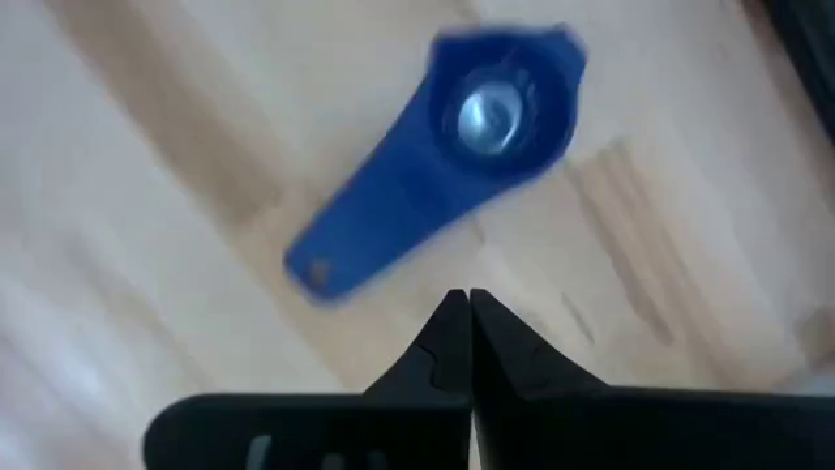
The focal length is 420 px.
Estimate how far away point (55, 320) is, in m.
0.170
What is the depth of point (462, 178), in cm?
15.1
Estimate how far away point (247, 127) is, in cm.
16.1
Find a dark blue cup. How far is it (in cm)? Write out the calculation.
Location: (444, 170)
Opposite edges: (373, 276), (547, 27)
Size in the image = √((547 − 373)² + (276 − 27)²) = 304 px
True size ≈ 11.6 cm
Distance = focal length × true size / size in the image = 420 × 11.6 / 304 = 16.0 cm
